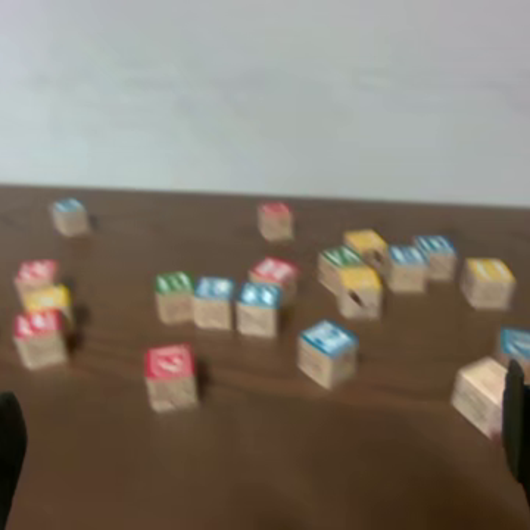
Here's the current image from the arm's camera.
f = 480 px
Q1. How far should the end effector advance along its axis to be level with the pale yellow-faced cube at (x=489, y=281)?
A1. ~29.2 centimetres

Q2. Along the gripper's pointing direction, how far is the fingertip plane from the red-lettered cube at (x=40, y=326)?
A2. ~22.9 centimetres

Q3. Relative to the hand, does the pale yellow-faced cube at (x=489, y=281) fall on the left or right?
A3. Right

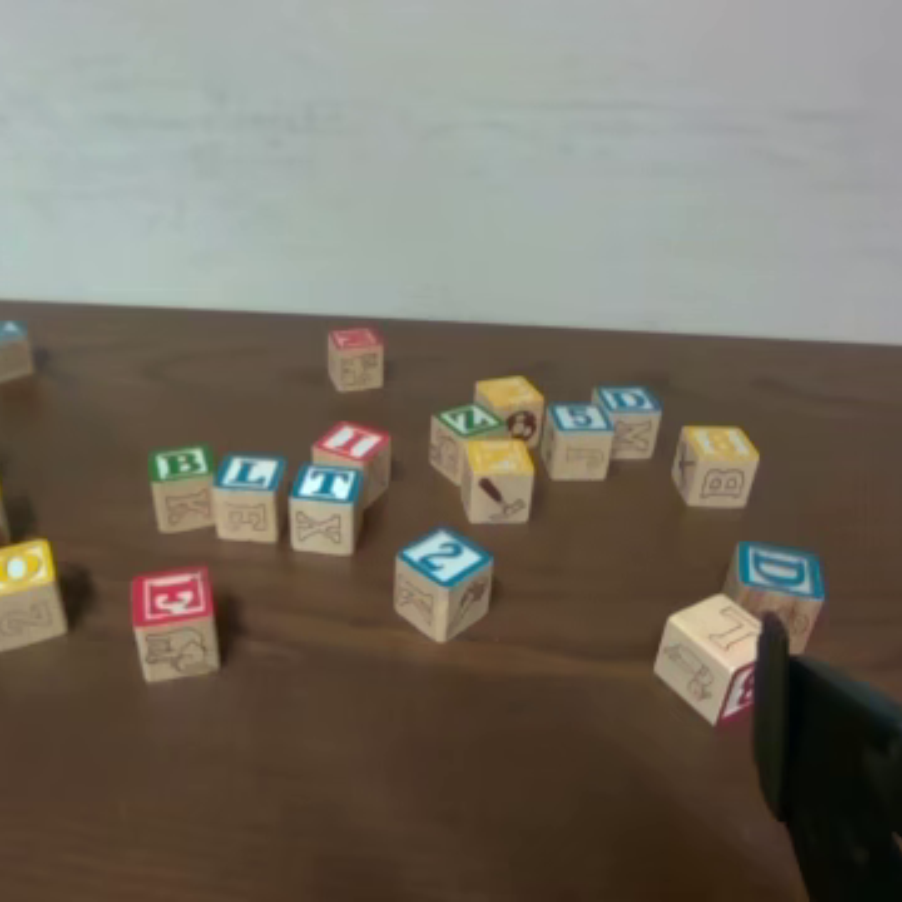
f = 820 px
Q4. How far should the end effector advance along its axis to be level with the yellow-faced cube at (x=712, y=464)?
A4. ~29.2 centimetres

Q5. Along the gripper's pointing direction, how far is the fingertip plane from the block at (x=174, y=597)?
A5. ~18.9 centimetres

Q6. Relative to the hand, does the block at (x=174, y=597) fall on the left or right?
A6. Left

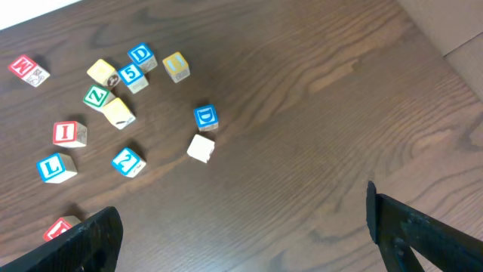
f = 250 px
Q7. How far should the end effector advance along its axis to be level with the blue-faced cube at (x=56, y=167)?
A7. ~21.1 centimetres

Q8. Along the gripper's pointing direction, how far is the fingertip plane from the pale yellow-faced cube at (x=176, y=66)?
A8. ~32.8 centimetres

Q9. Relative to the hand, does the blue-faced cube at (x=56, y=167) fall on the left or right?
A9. Left

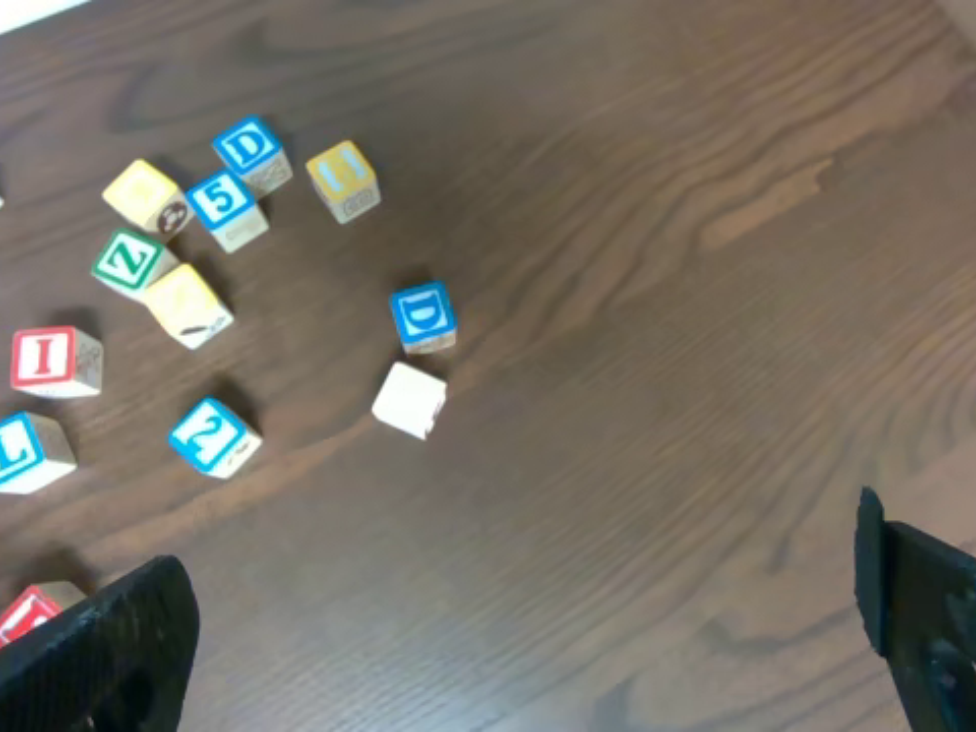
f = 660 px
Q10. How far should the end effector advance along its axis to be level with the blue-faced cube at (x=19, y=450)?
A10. ~20.7 centimetres

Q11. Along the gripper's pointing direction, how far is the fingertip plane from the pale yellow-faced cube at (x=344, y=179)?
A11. ~32.8 centimetres

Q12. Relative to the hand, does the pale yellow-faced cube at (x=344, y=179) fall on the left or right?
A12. Left

